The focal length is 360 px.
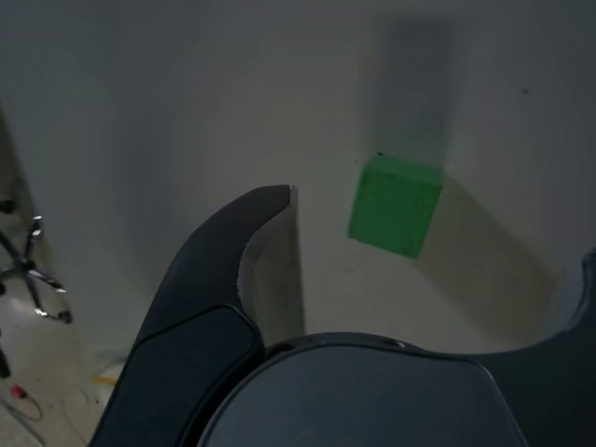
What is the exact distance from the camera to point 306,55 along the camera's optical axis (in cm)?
21.1

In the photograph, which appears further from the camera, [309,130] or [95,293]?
[95,293]

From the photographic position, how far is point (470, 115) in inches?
7.47

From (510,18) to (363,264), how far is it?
15.5cm

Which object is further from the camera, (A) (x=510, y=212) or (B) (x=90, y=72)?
(B) (x=90, y=72)

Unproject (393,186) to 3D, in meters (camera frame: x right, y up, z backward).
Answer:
(0.047, 0.018, -0.173)

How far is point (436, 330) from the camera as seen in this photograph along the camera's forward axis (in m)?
0.24

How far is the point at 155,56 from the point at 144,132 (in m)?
0.06

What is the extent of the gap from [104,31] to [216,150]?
0.12m

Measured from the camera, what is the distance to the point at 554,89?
17.3 cm

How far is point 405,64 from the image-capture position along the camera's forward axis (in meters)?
0.19

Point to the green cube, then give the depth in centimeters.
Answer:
(395, 204), 17.6 centimeters

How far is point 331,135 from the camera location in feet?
0.73

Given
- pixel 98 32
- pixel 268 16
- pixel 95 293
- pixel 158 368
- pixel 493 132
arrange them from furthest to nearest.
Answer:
pixel 95 293, pixel 98 32, pixel 268 16, pixel 493 132, pixel 158 368

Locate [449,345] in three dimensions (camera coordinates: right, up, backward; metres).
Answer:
(0.102, -0.081, -0.241)

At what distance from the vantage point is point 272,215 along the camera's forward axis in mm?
95

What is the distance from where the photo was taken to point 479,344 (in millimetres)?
232

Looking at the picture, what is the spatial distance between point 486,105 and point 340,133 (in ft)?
0.26
